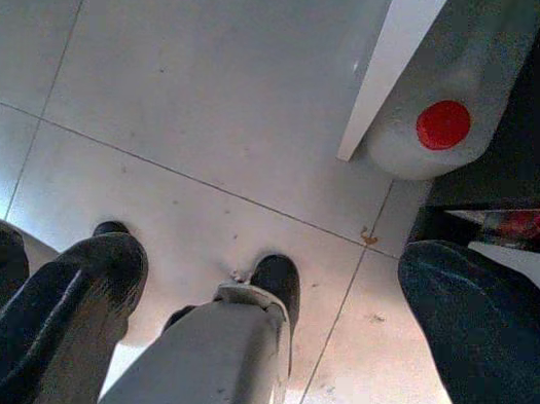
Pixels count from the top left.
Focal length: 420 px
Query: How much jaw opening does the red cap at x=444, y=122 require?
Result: Around 5 cm across.
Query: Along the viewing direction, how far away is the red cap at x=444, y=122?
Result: It's 40 cm away.
